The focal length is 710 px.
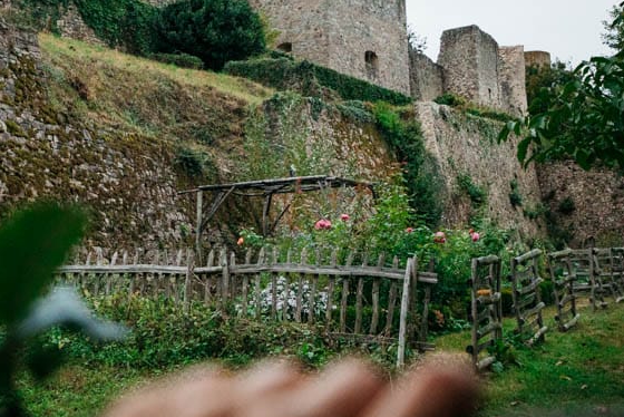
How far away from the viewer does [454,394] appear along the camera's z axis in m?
0.42

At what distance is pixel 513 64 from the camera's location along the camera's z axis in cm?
2933

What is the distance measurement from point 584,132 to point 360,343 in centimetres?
297

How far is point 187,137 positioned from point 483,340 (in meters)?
6.91

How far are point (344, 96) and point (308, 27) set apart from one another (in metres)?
4.66

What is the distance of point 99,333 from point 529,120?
3.87 meters

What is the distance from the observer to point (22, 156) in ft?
29.3

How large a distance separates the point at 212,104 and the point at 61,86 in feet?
12.0

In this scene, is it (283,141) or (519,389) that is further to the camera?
(283,141)

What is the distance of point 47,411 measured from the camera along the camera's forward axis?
430 centimetres

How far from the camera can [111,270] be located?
22.9 ft

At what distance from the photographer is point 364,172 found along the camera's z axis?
50.9 ft

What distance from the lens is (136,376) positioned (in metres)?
5.48

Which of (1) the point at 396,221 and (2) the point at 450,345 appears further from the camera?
(1) the point at 396,221

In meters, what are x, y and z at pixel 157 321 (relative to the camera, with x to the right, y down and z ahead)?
(-1.38, 1.01, 6.24)

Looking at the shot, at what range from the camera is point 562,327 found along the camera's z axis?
10.1 m

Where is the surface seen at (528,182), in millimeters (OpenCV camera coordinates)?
(6524, -825, 22349)

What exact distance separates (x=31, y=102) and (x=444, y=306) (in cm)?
608

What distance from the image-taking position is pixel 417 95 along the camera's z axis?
1005 inches

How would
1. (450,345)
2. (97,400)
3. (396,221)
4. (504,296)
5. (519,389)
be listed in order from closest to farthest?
(97,400), (519,389), (450,345), (396,221), (504,296)

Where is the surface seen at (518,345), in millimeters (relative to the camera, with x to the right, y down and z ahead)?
(2168, 1438, 7879)

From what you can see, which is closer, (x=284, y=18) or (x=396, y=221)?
(x=396, y=221)

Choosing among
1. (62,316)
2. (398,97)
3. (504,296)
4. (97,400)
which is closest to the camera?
(62,316)
